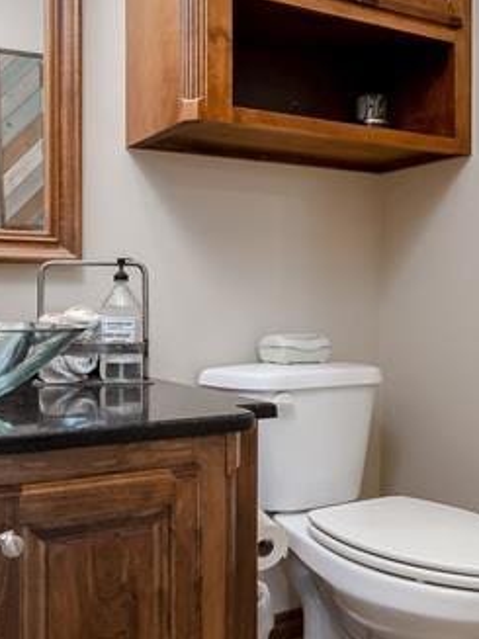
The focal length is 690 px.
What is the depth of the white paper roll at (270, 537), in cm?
158.9
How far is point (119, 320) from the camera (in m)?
1.53
